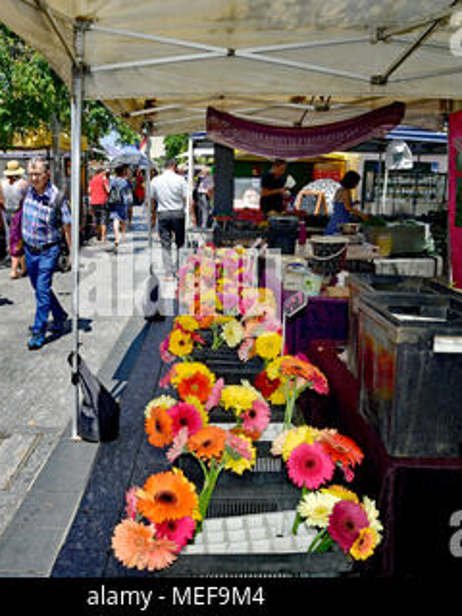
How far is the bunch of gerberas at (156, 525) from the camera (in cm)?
178.2
